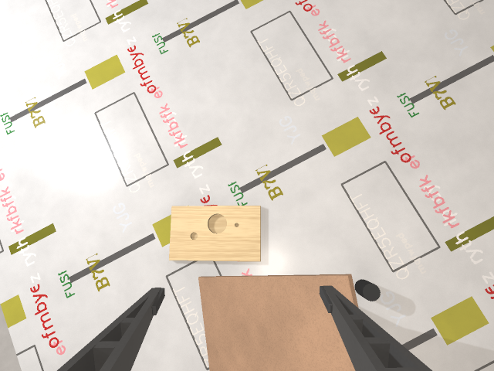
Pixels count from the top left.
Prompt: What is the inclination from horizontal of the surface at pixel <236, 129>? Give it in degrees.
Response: 0

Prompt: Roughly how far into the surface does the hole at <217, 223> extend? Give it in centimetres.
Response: 0.7

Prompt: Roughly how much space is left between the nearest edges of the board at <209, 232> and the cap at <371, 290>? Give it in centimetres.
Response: 11.0

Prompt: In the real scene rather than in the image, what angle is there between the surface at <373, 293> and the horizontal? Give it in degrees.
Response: 0

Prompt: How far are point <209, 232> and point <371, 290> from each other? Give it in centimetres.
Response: 18.7

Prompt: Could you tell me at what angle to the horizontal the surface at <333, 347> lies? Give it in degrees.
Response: 47

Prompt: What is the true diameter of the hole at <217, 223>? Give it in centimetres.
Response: 2.4

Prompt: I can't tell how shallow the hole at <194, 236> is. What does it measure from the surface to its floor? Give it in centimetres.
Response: 0.4

